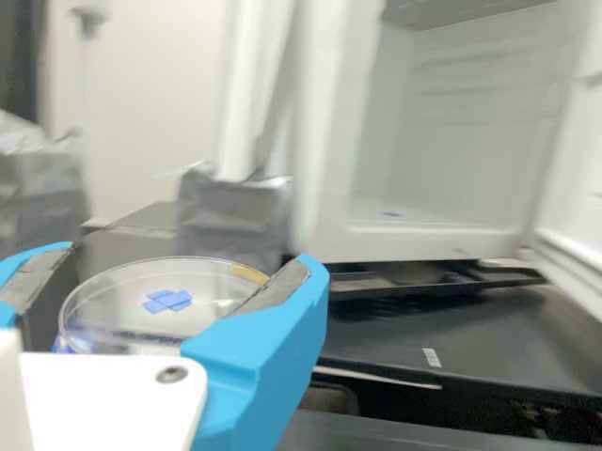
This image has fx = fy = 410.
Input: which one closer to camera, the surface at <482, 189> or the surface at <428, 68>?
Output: The surface at <482, 189>
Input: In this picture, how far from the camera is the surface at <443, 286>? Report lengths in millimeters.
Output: Roughly 415 millimetres
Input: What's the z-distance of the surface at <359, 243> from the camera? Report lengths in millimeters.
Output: Roughly 404 millimetres
